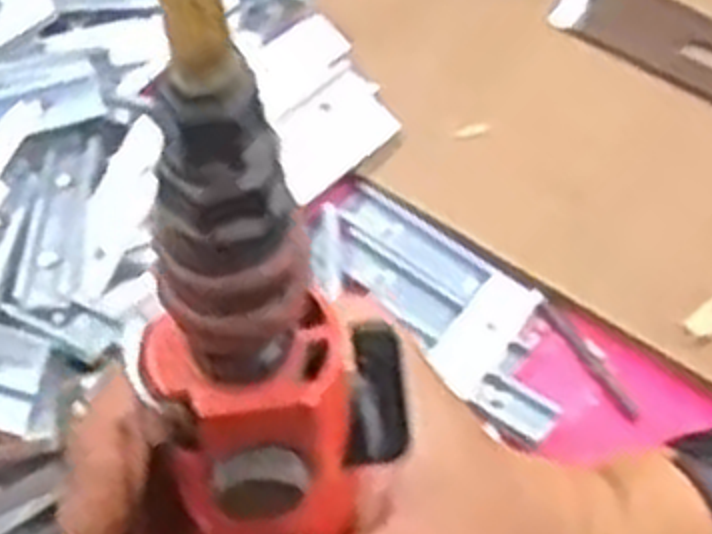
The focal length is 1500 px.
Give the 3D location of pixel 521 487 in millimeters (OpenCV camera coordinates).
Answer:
(38, 51, 360)

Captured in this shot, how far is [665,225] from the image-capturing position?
554 millimetres

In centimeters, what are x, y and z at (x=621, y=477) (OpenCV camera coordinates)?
(6.4, 5.1, 38.1)

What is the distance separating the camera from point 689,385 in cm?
53.1

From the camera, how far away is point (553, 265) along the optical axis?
545 mm

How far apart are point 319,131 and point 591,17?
0.123 metres

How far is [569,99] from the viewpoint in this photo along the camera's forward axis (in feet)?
1.921

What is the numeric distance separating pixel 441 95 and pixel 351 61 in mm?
37

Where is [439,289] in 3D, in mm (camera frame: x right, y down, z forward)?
(29, 8, 546)

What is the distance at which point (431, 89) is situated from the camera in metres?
0.578

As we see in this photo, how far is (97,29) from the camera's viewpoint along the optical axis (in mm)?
559

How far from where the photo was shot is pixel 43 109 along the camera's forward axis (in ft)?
1.694

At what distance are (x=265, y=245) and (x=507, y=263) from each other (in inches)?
12.21

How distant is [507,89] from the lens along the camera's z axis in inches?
23.03

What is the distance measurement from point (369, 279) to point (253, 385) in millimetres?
270

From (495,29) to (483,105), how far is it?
4.2cm

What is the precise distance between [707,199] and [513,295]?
0.082 metres

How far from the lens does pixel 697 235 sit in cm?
55.2
